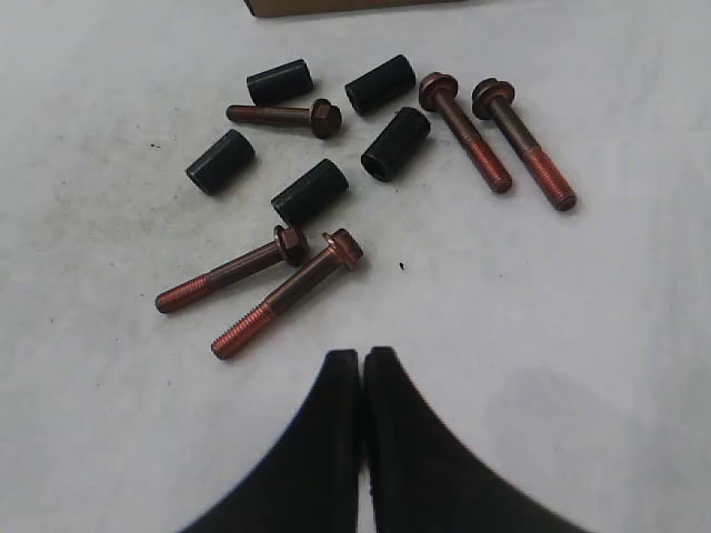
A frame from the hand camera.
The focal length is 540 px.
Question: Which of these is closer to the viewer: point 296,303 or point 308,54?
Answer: point 296,303

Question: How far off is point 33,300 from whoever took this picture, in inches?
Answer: around 10.8 in

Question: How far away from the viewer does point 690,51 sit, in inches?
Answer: around 9.3 in

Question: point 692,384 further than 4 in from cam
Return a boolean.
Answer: true

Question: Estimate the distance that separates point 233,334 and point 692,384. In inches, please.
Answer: around 6.4 in

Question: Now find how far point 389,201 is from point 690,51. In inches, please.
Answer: around 5.7 in

